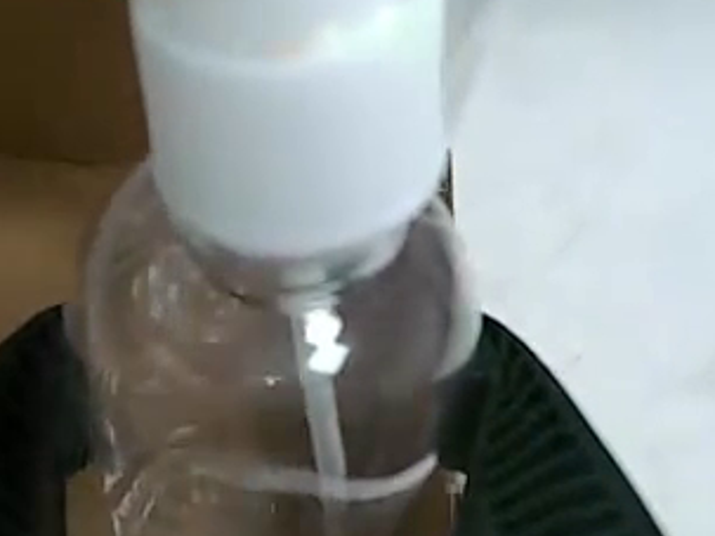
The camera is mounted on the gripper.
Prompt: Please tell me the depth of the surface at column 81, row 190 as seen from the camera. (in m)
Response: 0.204m

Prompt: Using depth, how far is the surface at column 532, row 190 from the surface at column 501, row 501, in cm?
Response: 12.6cm

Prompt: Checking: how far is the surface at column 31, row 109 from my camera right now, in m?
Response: 0.192m

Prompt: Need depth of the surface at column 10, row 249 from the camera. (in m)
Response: 0.195m

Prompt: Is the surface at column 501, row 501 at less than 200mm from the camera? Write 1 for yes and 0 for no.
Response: 1

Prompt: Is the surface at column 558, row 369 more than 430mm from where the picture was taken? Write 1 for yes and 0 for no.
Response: 0

